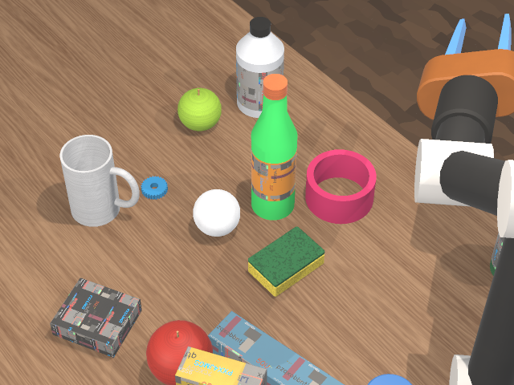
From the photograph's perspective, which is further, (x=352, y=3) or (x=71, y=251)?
(x=352, y=3)

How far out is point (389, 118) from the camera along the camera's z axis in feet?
8.94

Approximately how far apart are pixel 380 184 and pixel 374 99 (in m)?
1.29

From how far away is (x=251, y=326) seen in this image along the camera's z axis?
1.30 meters

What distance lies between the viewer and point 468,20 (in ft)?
9.78

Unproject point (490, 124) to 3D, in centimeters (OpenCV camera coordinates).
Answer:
(24.9, -7.2, 113.7)

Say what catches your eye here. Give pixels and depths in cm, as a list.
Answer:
- mug (94, 185): 139.4 cm
- gear (154, 192): 148.5 cm

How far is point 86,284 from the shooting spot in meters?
1.36

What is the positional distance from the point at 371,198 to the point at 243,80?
26.2 cm

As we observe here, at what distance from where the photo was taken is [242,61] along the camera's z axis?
152.3cm

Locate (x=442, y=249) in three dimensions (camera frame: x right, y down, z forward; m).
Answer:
(0.249, 0.076, 1.431)

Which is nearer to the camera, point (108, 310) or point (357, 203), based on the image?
point (108, 310)

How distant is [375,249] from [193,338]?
0.31 metres

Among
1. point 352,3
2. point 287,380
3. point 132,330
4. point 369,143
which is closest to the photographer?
point 287,380

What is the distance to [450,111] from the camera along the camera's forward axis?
1135mm

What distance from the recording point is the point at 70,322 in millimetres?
1321

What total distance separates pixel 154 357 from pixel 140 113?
0.47m

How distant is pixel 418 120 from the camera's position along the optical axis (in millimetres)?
2720
